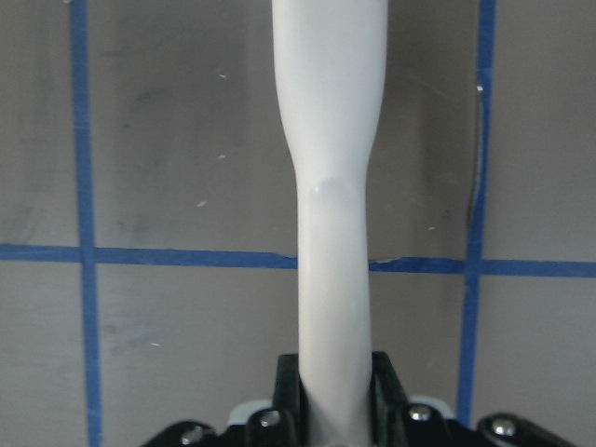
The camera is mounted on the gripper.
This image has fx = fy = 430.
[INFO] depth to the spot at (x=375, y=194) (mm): 258
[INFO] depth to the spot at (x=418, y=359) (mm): 272
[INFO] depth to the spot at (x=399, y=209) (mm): 260
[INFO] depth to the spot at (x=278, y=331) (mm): 271
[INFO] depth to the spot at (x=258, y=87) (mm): 253
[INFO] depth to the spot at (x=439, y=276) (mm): 265
